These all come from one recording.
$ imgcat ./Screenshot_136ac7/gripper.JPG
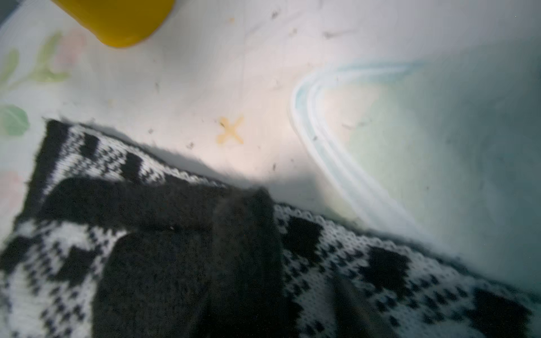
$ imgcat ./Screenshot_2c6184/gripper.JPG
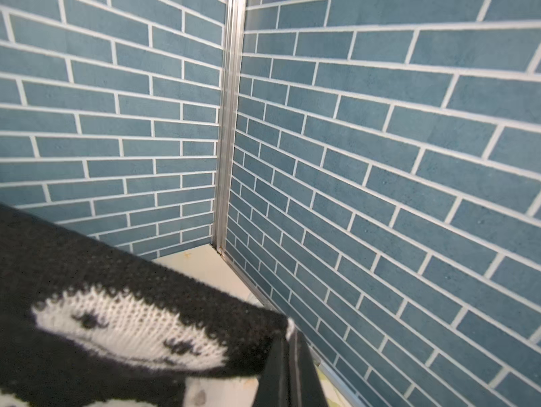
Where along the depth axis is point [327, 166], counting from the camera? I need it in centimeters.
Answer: I'd estimate 42 centimetres.
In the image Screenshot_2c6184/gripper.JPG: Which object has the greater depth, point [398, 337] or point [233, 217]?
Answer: Point [233, 217] is further.
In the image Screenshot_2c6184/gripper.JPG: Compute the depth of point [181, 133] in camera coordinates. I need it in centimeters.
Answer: Close to 57 centimetres.
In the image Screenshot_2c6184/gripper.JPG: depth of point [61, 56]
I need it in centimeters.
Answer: Around 41 centimetres.
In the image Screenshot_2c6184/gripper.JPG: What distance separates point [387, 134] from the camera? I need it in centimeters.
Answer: 33 centimetres.
